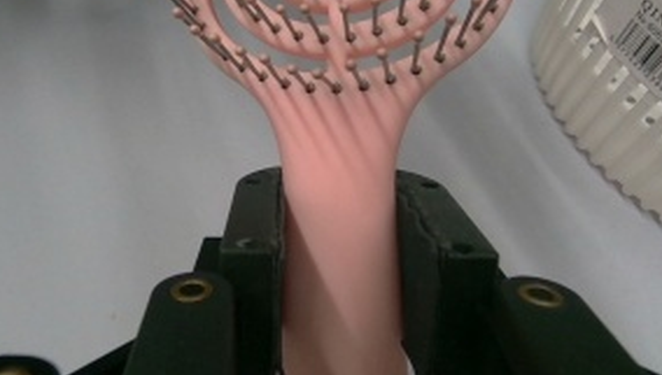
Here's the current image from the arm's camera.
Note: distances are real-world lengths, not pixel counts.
The spot at pixel (348, 276) and the spot at pixel (68, 108) are 15.8 cm apart.
In the comparison between the spot at pixel (68, 108) and the spot at pixel (213, 338), the closer to the camera is the spot at pixel (213, 338).
The spot at pixel (213, 338) lies at a distance from the spot at pixel (61, 178) of about 14.7 cm.
